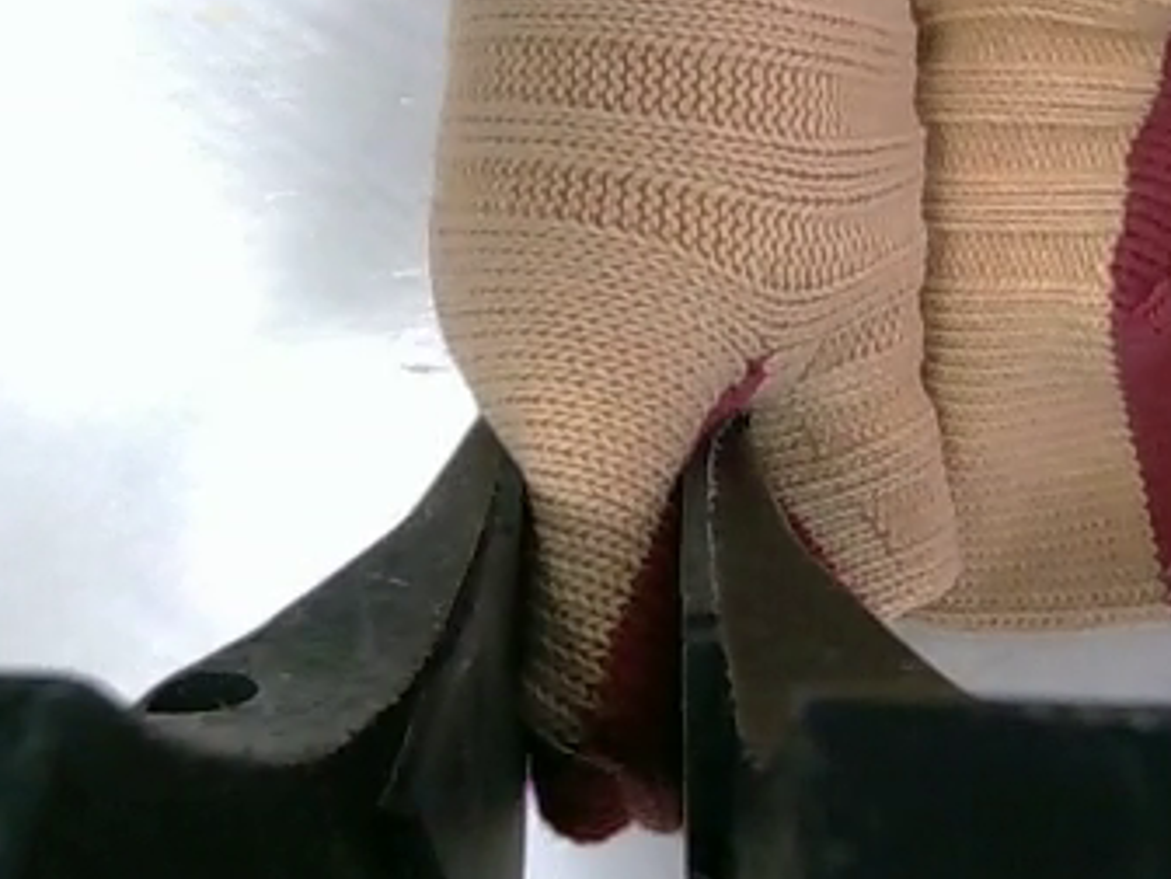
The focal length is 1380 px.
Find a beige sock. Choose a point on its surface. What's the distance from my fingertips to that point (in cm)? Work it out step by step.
Where the fingertips would meet: pixel (617, 443), depth ≈ 14.9 cm
Beige sock: pixel (681, 155), depth ≈ 11.7 cm
Ahead = object depth - fingertip depth = 11.7 - 14.9 = -3.2 cm
Right of the fingertips ≈ 0.7 cm
Down from the fingertips ≈ -2.8 cm
Total distance = √(ahead² + right² + down²) = √((-3.2)² + 0.7² + (-2.8)²) = 4.3 cm
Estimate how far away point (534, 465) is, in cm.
11.6
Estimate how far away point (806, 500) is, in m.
0.129
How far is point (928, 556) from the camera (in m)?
0.137
